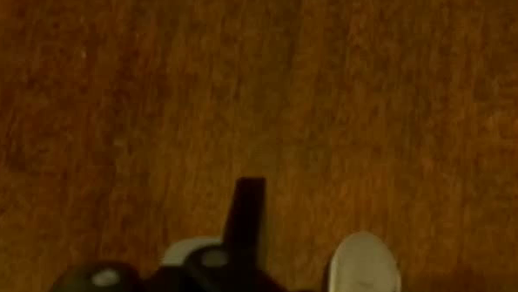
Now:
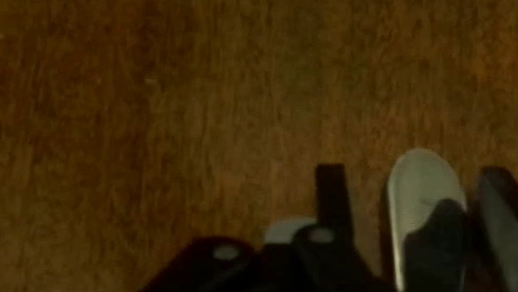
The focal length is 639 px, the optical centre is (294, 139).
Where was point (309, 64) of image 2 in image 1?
[270, 141]
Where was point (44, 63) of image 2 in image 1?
[19, 116]
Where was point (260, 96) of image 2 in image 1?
[221, 167]
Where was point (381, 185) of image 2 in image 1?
[325, 263]
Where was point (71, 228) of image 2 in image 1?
[28, 280]
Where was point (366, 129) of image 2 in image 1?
[317, 207]
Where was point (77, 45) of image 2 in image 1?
[52, 102]
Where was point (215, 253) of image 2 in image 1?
on the gripper
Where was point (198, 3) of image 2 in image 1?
[172, 71]
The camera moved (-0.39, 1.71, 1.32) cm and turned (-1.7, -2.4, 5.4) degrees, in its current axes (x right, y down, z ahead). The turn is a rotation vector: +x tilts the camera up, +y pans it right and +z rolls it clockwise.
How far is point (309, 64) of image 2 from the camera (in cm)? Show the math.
Match in image 1: (270, 141)
Lens distortion: small
Corrected for the turn = (270, 141) rotated by (1.7, 2.4, -5.4) degrees = (296, 123)
Shift in y = 123 - 64 = 59 px
Pixels from centre = 123 - 139 = -16 px
Depth = (focal length * move down - pixels from centre * move ahead) / shift = (639 * 1.71 - (-16) * 1.32) / 59 = (1092.69 - (-21.12)) / 59 = 1113.81 / 59 = 18.9 cm
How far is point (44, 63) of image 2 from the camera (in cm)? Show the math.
Match in image 1: (19, 116)
Lens distortion: small
Corrected for the turn = (19, 116) rotated by (1.7, 2.4, -5.4) degrees = (48, 122)
Shift in y = 122 - 63 = 59 px
Pixels from centre = 122 - 139 = -17 px
Depth = (focal length * move down - pixels from centre * move ahead) / shift = (639 * 1.71 - (-17) * 1.32) / 59 = (1092.69 - (-22.44)) / 59 = 1115.13 / 59 = 18.9 cm
